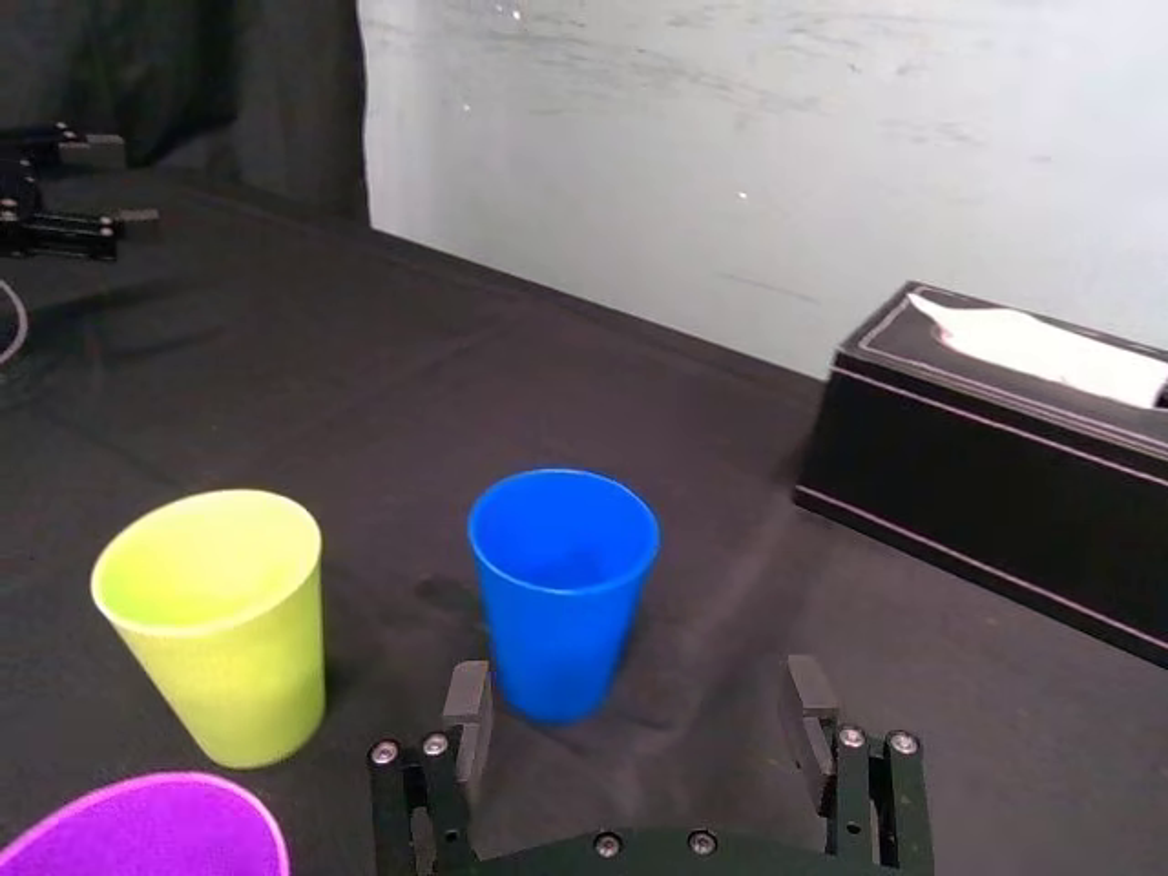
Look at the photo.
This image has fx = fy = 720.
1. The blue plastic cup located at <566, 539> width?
54 mm.
